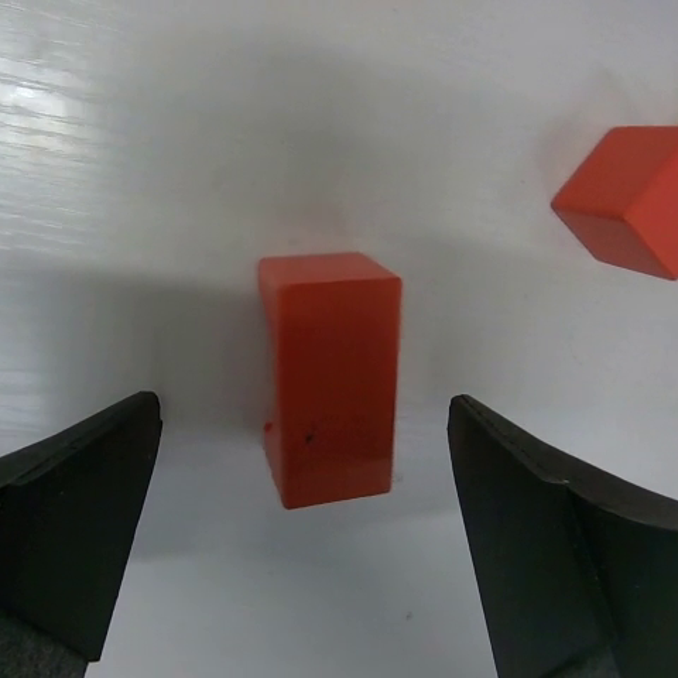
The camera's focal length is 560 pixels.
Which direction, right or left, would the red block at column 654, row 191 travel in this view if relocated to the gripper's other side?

Left

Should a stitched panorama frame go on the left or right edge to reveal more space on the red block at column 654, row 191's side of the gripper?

Right

